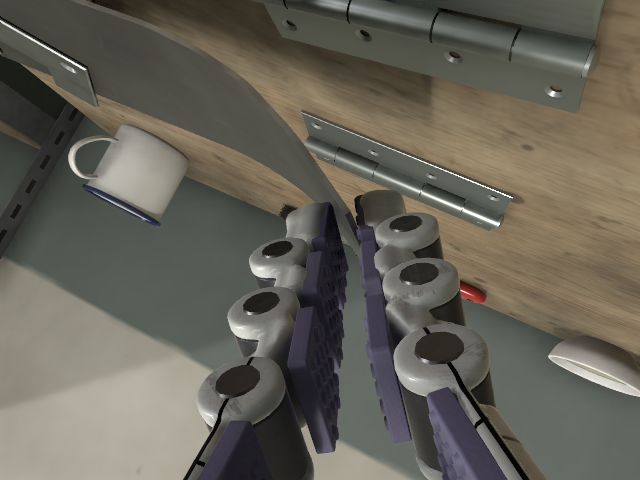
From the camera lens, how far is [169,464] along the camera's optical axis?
65.2cm

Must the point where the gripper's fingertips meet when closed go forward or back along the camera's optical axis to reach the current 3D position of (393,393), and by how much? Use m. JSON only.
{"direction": "back", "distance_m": 0.050}

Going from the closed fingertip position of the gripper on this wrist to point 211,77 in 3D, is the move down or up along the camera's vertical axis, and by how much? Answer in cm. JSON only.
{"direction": "up", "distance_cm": 5.3}

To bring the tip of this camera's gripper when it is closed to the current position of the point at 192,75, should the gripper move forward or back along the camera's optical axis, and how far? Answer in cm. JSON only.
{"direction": "forward", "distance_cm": 2.6}

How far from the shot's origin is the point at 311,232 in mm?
143

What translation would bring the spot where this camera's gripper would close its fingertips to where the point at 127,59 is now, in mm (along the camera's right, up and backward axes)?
(-73, 67, -43)

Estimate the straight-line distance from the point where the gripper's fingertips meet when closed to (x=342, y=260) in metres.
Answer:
0.014

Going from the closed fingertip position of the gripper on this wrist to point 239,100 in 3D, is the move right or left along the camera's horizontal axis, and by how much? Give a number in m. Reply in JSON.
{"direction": "left", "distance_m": 0.032}

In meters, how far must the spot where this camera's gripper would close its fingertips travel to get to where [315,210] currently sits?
0.017

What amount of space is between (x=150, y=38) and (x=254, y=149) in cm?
6.3

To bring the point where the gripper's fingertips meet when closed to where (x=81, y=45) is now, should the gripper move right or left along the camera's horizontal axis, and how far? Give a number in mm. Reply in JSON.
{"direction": "left", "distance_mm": 93}

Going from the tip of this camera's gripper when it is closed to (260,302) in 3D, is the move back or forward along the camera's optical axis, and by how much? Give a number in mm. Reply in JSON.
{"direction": "back", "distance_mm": 33}

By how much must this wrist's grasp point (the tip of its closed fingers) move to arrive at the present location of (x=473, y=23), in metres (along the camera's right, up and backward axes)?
(0.039, 0.072, -0.026)

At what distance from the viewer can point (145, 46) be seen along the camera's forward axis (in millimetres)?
173

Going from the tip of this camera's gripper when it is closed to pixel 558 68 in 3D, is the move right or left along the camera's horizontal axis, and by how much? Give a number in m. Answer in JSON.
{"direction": "right", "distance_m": 0.062}

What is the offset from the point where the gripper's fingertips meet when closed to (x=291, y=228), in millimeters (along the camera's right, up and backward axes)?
(-16, 9, -2)

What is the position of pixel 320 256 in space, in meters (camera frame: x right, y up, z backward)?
(0.000, -0.004, -0.132)

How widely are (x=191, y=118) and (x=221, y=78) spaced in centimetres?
7.0

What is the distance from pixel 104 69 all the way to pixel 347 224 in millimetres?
128

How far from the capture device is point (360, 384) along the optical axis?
633 millimetres
